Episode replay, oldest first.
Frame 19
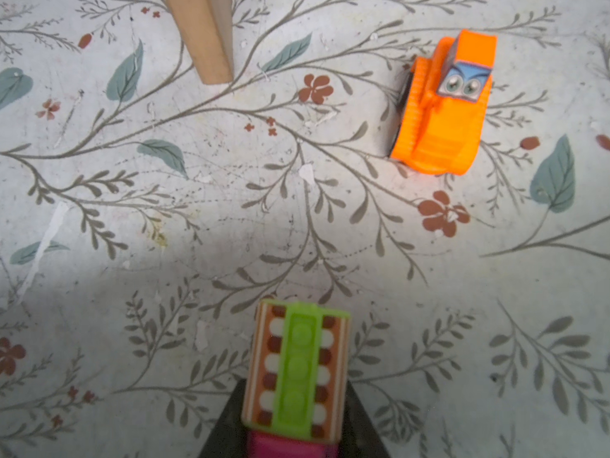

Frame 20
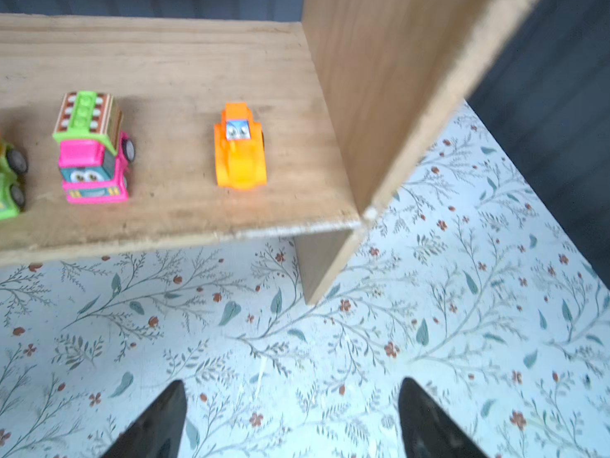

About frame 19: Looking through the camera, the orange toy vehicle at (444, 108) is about 9.7 centimetres away.
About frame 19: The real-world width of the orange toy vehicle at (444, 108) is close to 2.9 centimetres.
